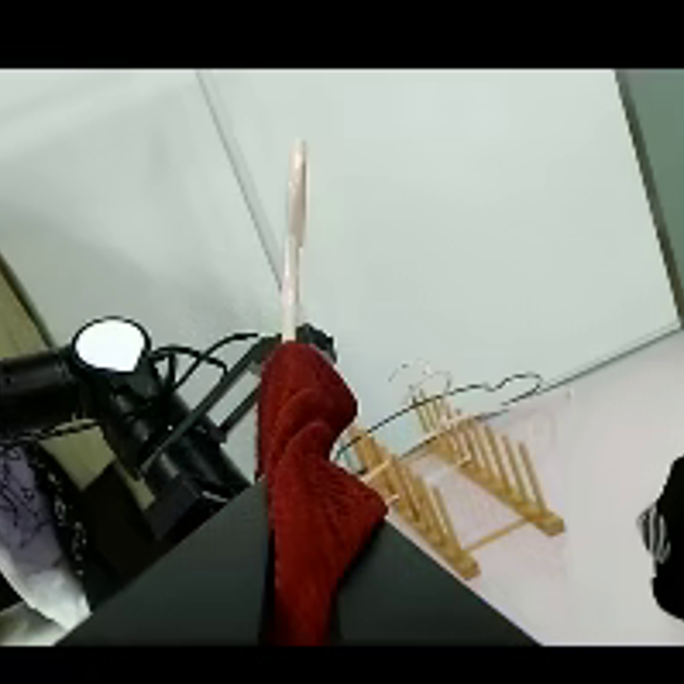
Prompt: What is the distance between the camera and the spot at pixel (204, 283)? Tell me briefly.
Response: In camera coordinates, the spot at pixel (204, 283) has a depth of 1.251 m.

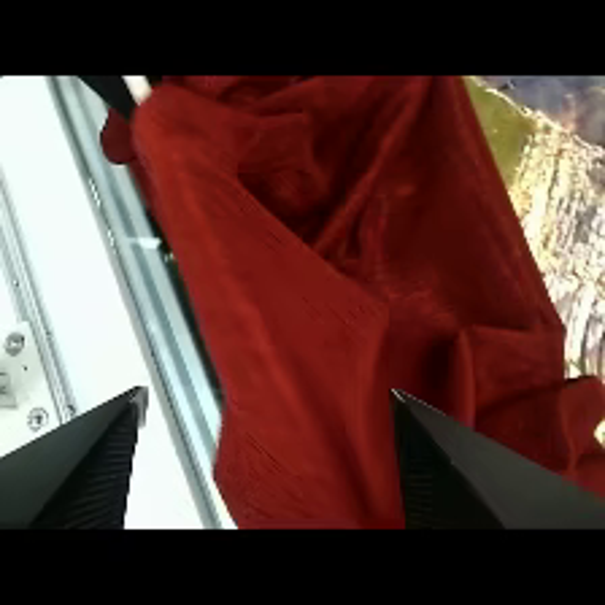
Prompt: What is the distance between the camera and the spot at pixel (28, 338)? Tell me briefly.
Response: In camera coordinates, the spot at pixel (28, 338) has a depth of 0.564 m.

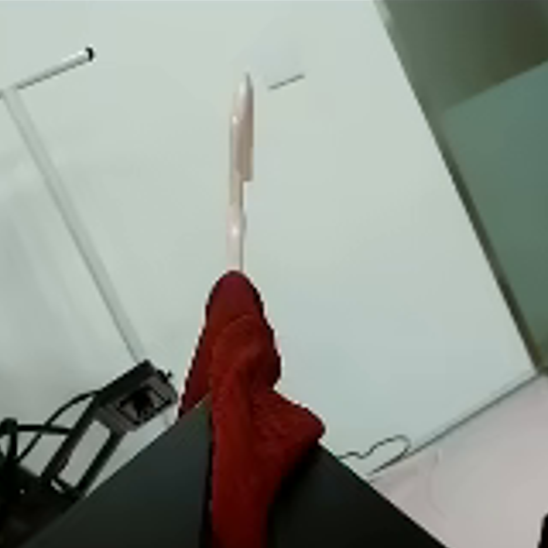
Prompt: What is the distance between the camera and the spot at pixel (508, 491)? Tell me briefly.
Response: In camera coordinates, the spot at pixel (508, 491) has a depth of 1.015 m.

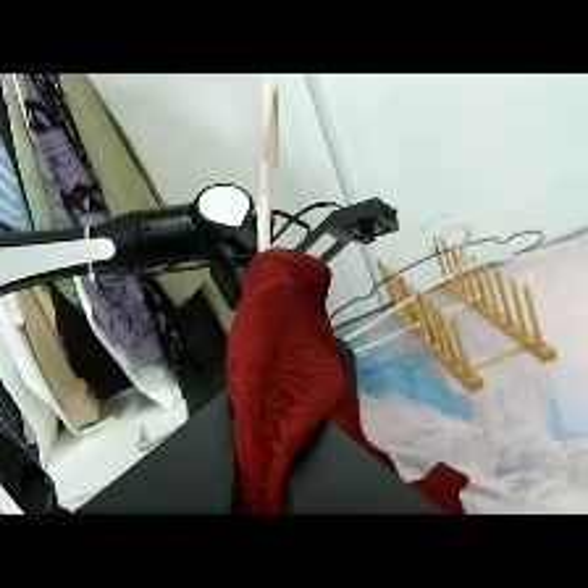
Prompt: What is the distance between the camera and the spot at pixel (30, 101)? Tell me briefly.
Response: In camera coordinates, the spot at pixel (30, 101) has a depth of 0.985 m.

